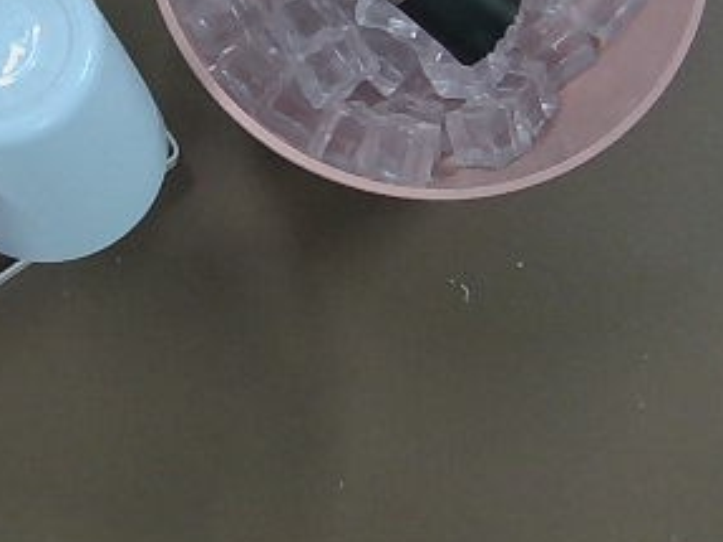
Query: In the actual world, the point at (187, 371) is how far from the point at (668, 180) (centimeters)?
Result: ~21.6 centimeters
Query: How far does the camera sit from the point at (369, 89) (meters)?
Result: Maybe 0.435 meters.
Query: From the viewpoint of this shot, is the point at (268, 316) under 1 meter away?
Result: yep
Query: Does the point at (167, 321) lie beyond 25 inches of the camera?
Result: nope
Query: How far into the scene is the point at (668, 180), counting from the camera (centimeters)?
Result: Its depth is about 50.3 centimeters.
